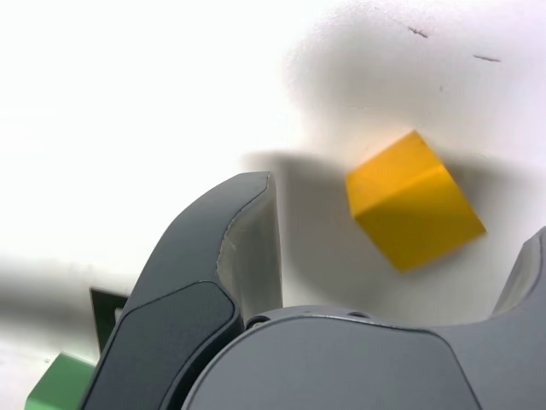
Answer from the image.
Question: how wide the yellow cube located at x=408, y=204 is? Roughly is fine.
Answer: 40 millimeters

